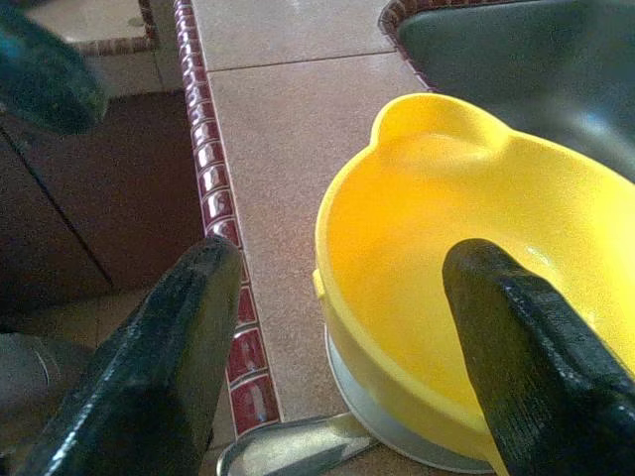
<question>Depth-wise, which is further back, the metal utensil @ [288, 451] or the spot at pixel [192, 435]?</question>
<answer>metal utensil @ [288, 451]</answer>
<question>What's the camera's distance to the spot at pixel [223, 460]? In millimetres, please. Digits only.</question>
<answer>137</answer>
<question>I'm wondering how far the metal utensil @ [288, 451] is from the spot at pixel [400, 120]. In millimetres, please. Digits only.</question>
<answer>127</answer>
